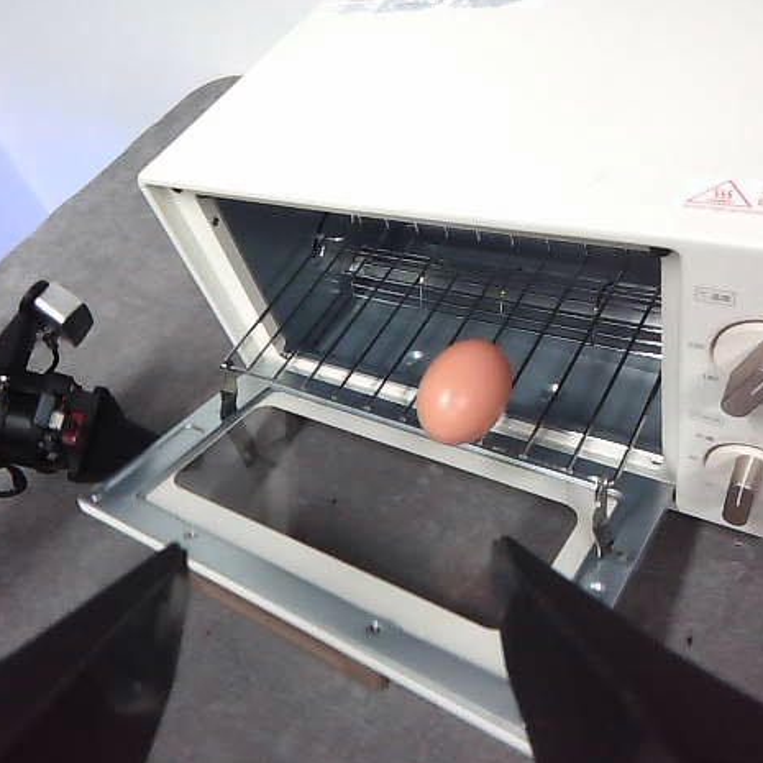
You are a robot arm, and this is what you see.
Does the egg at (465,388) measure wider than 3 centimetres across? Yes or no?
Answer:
yes
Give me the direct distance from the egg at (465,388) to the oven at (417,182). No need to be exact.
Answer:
10 centimetres
